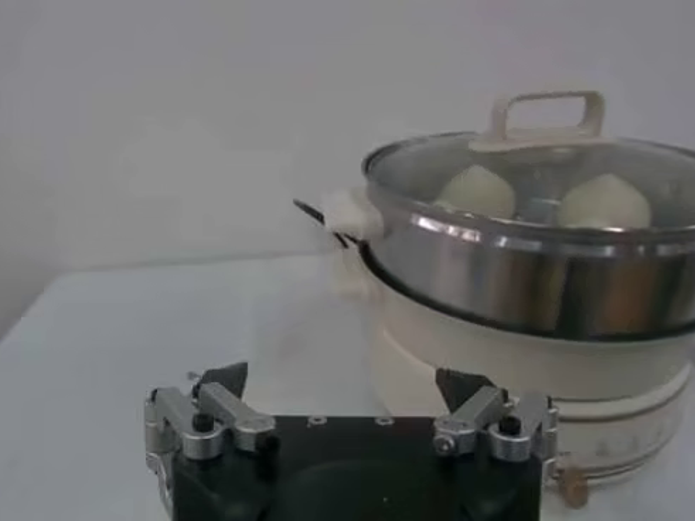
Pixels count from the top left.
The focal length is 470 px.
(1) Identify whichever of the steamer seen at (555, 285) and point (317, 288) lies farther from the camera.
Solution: Point (317, 288)
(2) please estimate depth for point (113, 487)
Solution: 35.8 cm
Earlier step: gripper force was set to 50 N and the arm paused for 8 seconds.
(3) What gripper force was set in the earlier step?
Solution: 50 N
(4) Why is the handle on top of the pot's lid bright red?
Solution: The lid's handle isn't red; it is a cream or off-white colour.
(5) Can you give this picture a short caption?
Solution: Robot gripper facing a countertop food steamer
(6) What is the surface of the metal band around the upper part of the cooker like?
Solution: It is smooth and shiny, with blurry reflections and bright highlights.
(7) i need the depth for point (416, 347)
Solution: 37.6 cm
